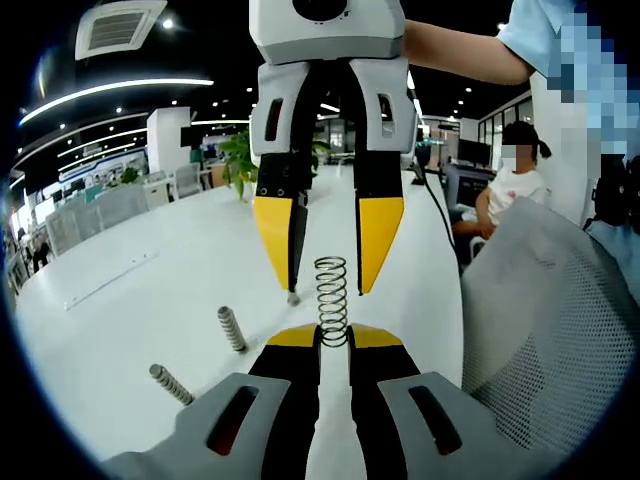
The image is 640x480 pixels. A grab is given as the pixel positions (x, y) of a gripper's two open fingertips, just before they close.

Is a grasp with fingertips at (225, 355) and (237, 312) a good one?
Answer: Yes

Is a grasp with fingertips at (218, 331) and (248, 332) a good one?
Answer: Yes

